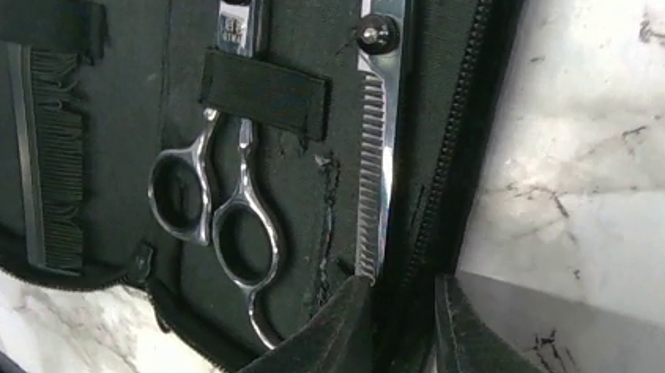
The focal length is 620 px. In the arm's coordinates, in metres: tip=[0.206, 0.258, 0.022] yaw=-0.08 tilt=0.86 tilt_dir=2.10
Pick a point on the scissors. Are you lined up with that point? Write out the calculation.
Scissors: pixel (241, 32)
Going straight down, the gripper lands at: (401, 291)
Gap right in the image ≈ -0.044 m
Gap up in the image ≈ 0.063 m
Image right, in the arm's axes = (cos(yaw), sin(yaw)) = (cos(-0.08), sin(-0.08)) = (0.997, -0.080)
Image up, in the arm's axes = (-sin(yaw), cos(yaw)) = (0.080, 0.997)
Move = gap right · image right + gap up · image up = -0.044 · (0.997, -0.080) + 0.063 · (0.080, 0.997) = (-0.039, 0.066) m
Goal = tip + move = (0.206, 0.258) + (-0.039, 0.066) = (0.167, 0.324) m
Distance to move = √((-0.039)² + 0.066²) = 0.077 m
Lined up (within 0.02 m)? 0.077 ≥ 0.02, so no
